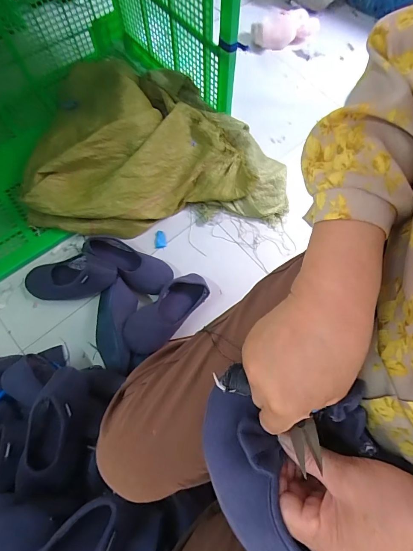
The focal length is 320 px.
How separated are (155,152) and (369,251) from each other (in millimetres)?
744

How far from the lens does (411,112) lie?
22.6 cm

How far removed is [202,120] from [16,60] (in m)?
0.614

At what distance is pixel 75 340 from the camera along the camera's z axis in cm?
81.0

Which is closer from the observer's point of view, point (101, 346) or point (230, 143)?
point (101, 346)

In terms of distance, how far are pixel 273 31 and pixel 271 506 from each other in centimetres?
138.8

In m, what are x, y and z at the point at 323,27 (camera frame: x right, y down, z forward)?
(0.431, -0.912, 1.190)

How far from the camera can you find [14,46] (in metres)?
0.990

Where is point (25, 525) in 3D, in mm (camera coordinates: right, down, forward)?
(-241, 333, 422)

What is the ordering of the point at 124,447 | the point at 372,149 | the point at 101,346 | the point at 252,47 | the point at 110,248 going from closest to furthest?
the point at 372,149
the point at 124,447
the point at 101,346
the point at 110,248
the point at 252,47

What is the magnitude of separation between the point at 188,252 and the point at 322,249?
68.1 cm

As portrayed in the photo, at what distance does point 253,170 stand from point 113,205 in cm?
40.2

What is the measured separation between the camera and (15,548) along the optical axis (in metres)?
0.398

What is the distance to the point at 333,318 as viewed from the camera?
204 mm

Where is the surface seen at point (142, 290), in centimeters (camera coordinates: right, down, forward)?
(-16.5, 3.9, 82.4)

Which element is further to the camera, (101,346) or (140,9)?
(140,9)

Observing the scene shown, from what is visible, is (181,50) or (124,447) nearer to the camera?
(124,447)

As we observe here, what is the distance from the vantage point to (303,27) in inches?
45.56

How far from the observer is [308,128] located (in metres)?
1.251

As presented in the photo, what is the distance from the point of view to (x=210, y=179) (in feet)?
2.982

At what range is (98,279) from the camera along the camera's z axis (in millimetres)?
762

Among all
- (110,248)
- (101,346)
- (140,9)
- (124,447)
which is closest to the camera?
(124,447)

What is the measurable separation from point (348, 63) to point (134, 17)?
30.40 inches
